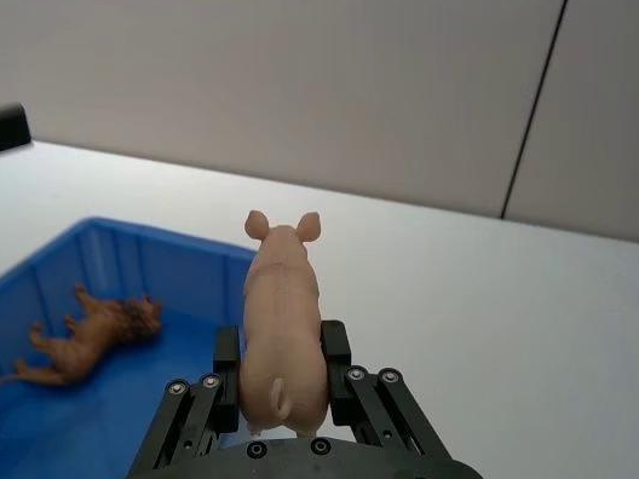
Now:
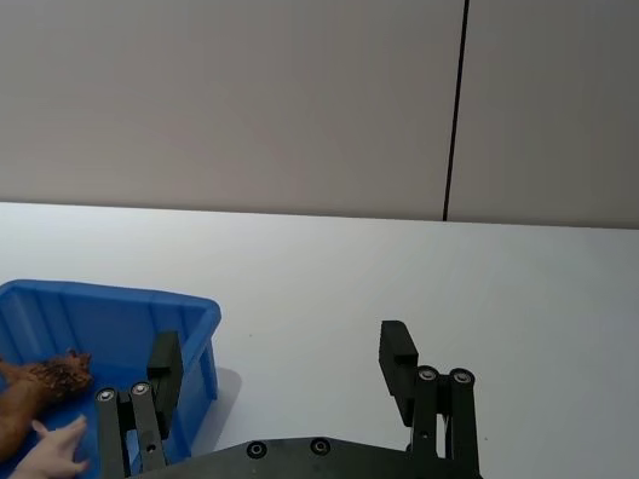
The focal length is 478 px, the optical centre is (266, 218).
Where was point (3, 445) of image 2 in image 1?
[73, 369]
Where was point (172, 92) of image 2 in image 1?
[248, 57]
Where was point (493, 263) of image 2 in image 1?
[550, 264]
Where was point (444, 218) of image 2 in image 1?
[502, 215]
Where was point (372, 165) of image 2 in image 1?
[437, 153]
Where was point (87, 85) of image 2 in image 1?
[165, 40]
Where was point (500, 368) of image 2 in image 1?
[553, 364]
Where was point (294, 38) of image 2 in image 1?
[381, 16]
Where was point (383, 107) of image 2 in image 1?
[459, 96]
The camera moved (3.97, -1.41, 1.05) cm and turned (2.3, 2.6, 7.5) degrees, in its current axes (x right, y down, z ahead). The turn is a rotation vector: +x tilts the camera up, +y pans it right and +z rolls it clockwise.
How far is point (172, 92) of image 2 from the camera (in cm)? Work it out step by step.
Same point in image 1: (248, 57)
Lens distortion: small
Without the rotation = (248, 57) rotated by (-2.3, -2.6, -7.5) degrees = (207, 83)
Disparity in x = 207 − 172 = 35 px
Pixels from centre = 207 − 266 = -59 px
Depth = (focal length × move right − pixels from centre × move ahead) / disparity = (478 × 3.97 − (-59) × 1.05) / 35 = (1897.66 − (-61.95)) / 35 = 1959.61 / 35 = 56.0 cm
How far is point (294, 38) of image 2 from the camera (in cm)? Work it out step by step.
Same point in image 1: (381, 16)
Lens distortion: small
Without the rotation = (381, 16) rotated by (-2.3, -2.6, -7.5) degrees = (331, 28)
Disparity in x = 331 − 294 = 37 px
Pixels from centre = 331 − 266 = 65 px
Depth = (focal length × move right − pixels from centre × move ahead) / disparity = (478 × 3.97 − 65 × 1.05) / 37 = (1897.66 − 68.25) / 37 = 1829.41 / 37 = 49.4 cm
